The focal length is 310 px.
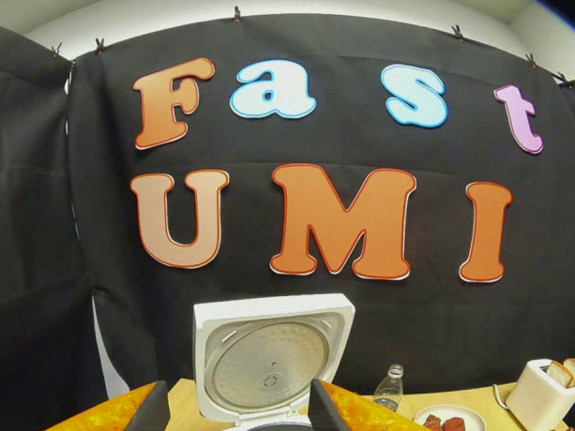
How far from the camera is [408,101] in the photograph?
2.415 feet

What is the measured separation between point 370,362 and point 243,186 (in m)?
0.650

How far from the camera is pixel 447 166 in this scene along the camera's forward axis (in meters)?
0.722

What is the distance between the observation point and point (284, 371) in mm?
397

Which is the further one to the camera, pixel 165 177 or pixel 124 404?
pixel 165 177

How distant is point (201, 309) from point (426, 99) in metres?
0.822

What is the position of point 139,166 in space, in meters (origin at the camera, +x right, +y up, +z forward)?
(-0.442, 0.187, 0.832)

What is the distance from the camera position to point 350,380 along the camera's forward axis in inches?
28.78

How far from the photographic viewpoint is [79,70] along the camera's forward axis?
852mm

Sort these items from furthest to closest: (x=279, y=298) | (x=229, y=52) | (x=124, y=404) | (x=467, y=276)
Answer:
(x=229, y=52)
(x=467, y=276)
(x=279, y=298)
(x=124, y=404)

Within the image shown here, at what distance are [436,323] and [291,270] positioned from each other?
1.476 feet

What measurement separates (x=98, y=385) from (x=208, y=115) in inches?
44.46

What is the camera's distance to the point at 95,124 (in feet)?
2.802

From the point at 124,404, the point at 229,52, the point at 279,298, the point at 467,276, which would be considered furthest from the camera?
the point at 229,52

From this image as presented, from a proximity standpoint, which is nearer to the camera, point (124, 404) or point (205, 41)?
point (124, 404)

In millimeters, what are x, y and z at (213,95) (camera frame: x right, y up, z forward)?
(-196, 407, 796)

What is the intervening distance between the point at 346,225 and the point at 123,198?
0.695 metres

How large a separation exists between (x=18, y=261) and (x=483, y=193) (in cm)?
128.2

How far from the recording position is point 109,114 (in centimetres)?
85.8

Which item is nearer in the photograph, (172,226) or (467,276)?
(467,276)

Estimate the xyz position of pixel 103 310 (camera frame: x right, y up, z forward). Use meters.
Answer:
(-0.643, -0.365, 0.860)

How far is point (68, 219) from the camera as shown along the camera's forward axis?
801 mm

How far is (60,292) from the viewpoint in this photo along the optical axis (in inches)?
27.20
